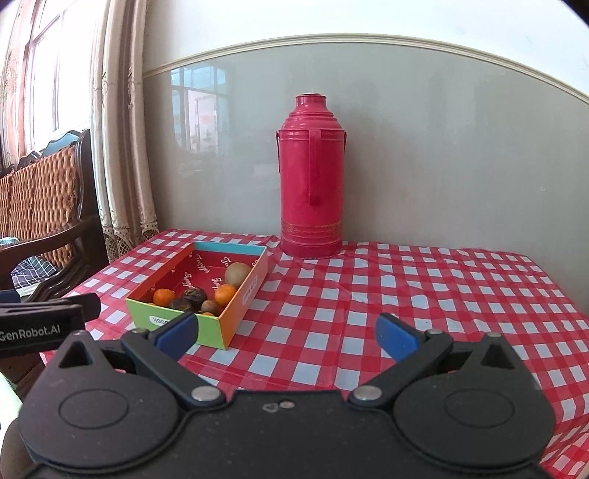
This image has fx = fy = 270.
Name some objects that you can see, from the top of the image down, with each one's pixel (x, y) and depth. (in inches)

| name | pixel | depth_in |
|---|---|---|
| red thermos flask | [311, 141] | 19.0 |
| beige curtain | [127, 209] | 29.7 |
| colorful cardboard box | [203, 265] | 22.6 |
| round beige fruit | [236, 273] | 18.3 |
| orange fruit | [224, 294] | 16.8 |
| dark brown fruit | [197, 296] | 17.0 |
| orange fruit | [162, 297] | 15.9 |
| dark brown fruit | [183, 304] | 15.9 |
| dark brown fruit | [211, 306] | 15.8 |
| red checkered tablecloth | [310, 324] | 15.9 |

